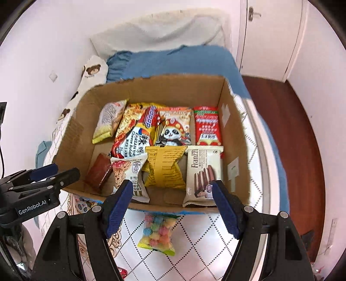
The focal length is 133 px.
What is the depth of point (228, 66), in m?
0.911
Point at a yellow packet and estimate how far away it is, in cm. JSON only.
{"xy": [165, 166], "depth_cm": 23.2}
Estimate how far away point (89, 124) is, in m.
0.299
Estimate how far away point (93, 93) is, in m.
0.290
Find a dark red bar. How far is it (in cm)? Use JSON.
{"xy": [98, 170], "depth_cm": 27.2}
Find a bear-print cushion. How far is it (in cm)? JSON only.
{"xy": [93, 69], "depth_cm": 102.8}
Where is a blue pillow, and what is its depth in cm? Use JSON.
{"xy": [173, 60], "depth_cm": 104.2}
